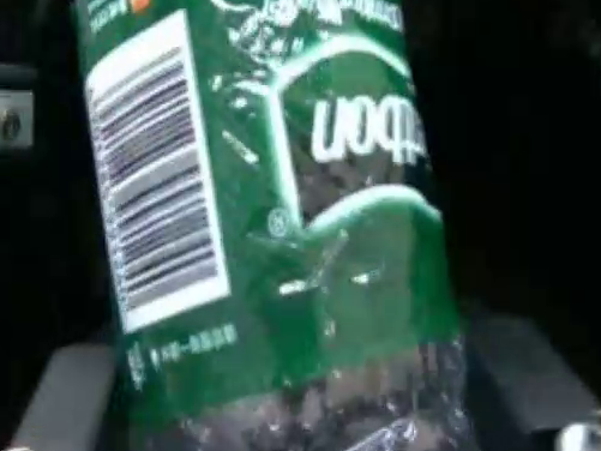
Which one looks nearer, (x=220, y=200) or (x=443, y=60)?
(x=220, y=200)

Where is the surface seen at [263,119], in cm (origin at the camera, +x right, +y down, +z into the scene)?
(-0.6, -1.2, 9.4)

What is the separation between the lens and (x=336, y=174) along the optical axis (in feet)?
0.313

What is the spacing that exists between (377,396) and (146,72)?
5.5 cm

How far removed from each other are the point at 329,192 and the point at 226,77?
21 millimetres

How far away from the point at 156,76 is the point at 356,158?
35 mm

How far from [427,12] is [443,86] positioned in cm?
1.9

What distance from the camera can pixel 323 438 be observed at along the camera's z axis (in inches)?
3.61

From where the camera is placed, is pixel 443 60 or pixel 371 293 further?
pixel 443 60

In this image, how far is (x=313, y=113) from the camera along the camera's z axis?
0.096 metres

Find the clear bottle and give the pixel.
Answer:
(278, 254)

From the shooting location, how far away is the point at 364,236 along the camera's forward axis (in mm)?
96

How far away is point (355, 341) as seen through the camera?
0.307ft

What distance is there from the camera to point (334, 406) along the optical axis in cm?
9.2

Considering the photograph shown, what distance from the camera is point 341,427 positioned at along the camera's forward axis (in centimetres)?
9.2

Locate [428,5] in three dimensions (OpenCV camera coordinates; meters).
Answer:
(0.037, -0.048, 0.180)

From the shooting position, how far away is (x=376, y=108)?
0.328 ft
